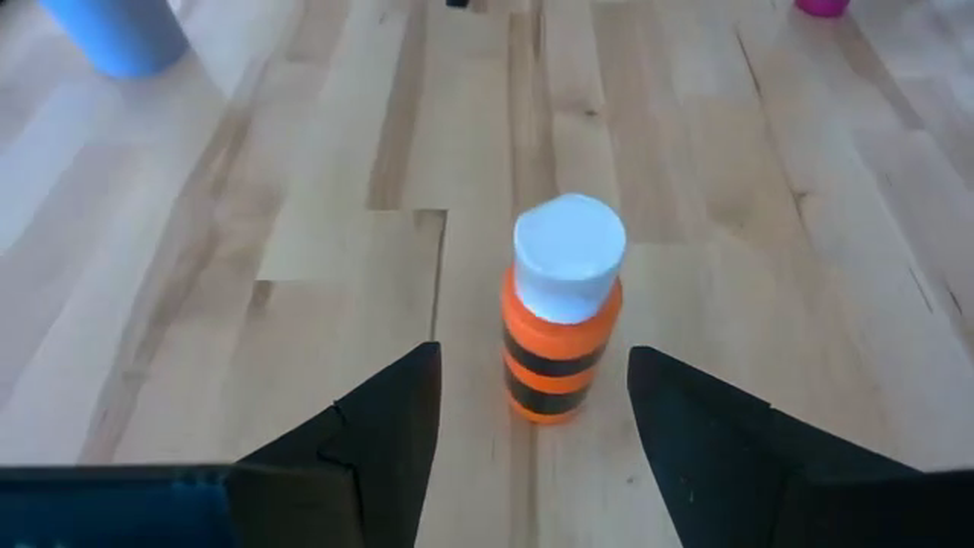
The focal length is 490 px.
Prompt: Which is closer to the gripper's fingertips, the white cap seen at (569, 233) or the pale blue cup seen at (127, 31)?
A) the white cap
B) the pale blue cup
Response: A) the white cap

Prompt: The bottle seen at (559, 288) is the destination. Which way should the pale blue cup seen at (127, 31) be pushed: left or right?
A) left
B) right
Response: B) right

Prompt: How does the bottle seen at (559, 288) compare with the pale blue cup seen at (127, 31) in distance from the camera? Select closer or farther.
A) closer
B) farther
Response: A) closer

